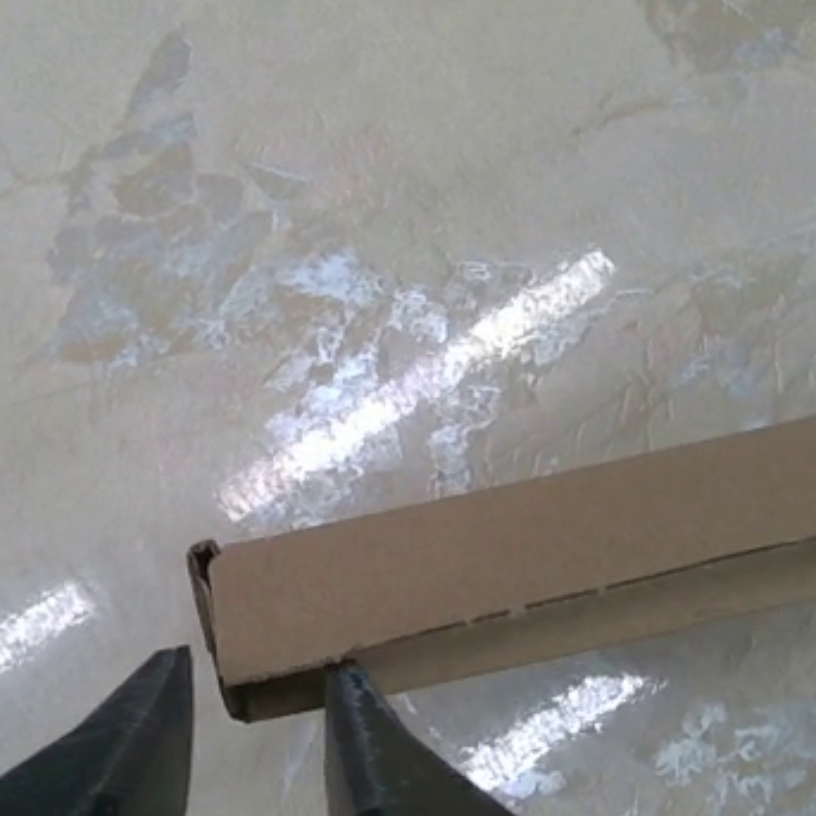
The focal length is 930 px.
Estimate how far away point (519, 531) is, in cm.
15.2
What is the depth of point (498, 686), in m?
0.287
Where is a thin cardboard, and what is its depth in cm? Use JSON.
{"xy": [655, 543], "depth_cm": 14.9}
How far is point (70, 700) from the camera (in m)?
0.287
